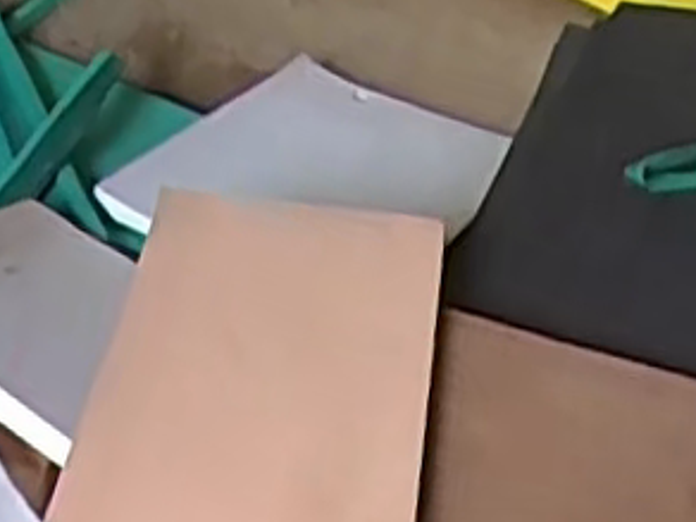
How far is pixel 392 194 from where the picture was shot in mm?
823

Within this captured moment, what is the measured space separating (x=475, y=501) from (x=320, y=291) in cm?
11.4

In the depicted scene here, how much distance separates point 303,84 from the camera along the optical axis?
0.845m

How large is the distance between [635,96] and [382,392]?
13.59 inches

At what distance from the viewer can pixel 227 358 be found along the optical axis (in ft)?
2.010

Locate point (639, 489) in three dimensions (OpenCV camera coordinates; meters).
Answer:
(0.123, 0.096, 0.593)

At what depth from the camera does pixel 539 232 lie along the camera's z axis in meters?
0.806

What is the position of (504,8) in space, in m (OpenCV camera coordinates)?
(0.116, -0.188, 1.039)

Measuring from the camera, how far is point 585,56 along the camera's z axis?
0.880 m

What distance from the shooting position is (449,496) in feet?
1.977

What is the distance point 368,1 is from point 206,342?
453mm

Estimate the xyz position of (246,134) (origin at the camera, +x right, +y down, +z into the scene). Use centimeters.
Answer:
(-5.5, -7.0, 78.2)

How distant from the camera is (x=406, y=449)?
597 millimetres

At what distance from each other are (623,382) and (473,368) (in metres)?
0.069

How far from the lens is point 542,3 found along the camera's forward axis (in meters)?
1.042

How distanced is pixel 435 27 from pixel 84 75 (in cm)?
28.2

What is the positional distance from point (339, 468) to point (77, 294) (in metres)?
0.166

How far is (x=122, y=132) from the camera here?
0.851 meters
